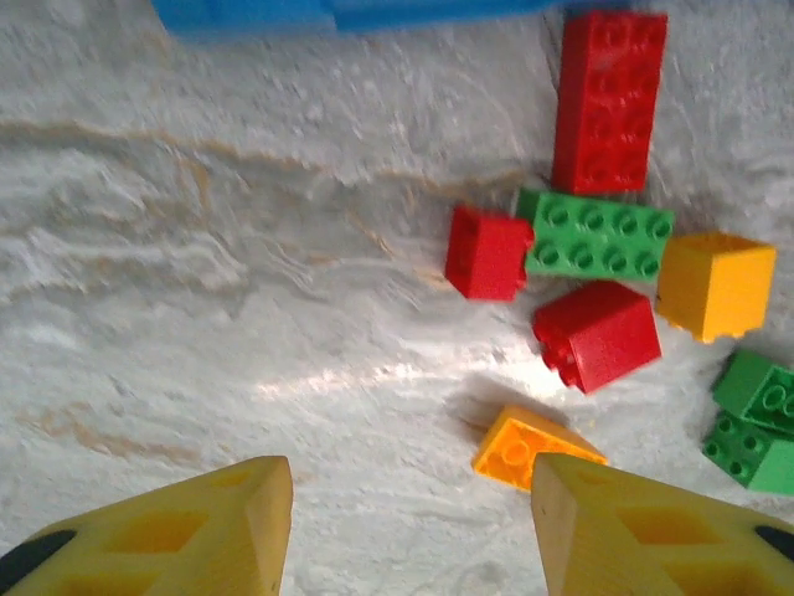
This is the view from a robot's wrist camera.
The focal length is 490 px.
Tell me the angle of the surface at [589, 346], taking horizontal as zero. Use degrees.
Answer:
3
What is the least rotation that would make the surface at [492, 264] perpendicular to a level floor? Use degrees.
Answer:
89
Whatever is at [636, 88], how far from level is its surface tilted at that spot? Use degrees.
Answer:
4
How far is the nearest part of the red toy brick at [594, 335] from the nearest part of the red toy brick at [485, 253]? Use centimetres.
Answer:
3.0
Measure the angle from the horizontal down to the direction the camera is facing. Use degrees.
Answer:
68
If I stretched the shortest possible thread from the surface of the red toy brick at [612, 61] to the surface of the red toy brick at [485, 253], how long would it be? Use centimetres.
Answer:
2.3
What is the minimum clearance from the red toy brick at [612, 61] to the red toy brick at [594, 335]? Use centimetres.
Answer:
4.2
